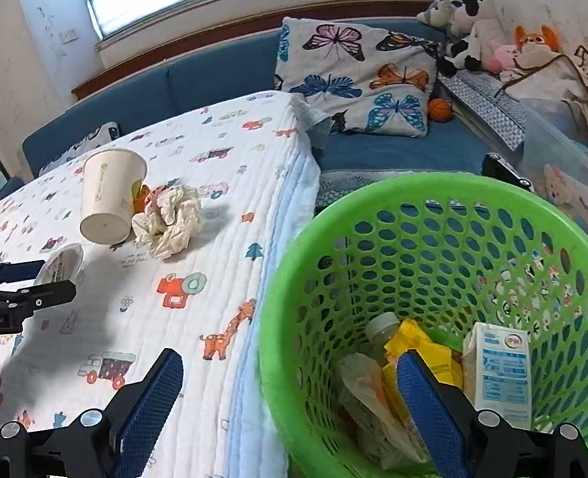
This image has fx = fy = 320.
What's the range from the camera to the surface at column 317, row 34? 96.0 centimetres from the camera.
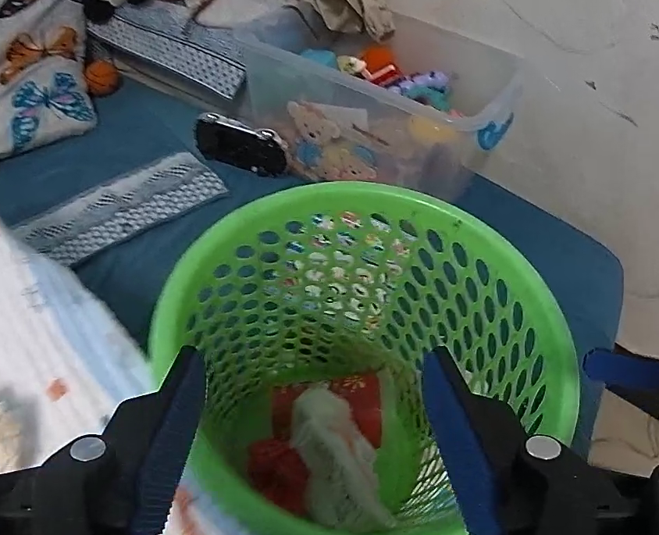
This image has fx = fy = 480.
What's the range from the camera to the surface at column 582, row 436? 56.3 centimetres from the camera.
